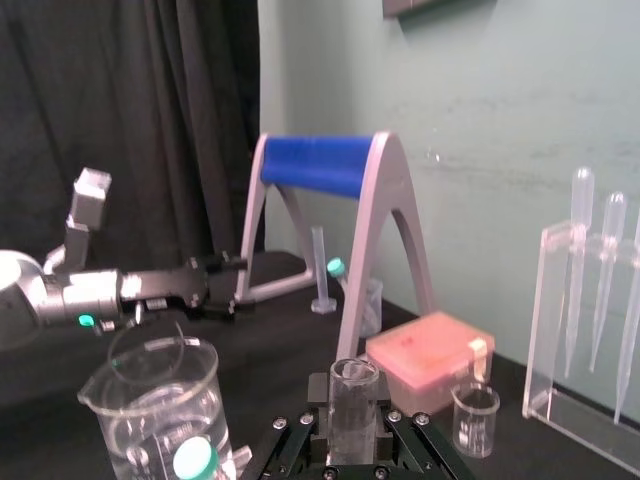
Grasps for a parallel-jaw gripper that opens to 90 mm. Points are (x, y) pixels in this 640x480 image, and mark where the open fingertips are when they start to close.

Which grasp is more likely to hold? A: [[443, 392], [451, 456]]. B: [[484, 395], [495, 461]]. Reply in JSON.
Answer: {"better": "B", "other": "blocked"}

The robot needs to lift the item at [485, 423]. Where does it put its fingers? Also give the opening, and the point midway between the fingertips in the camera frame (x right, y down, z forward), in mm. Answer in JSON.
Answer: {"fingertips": [[439, 416], [510, 430]], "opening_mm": 61, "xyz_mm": [136, 162, 357]}

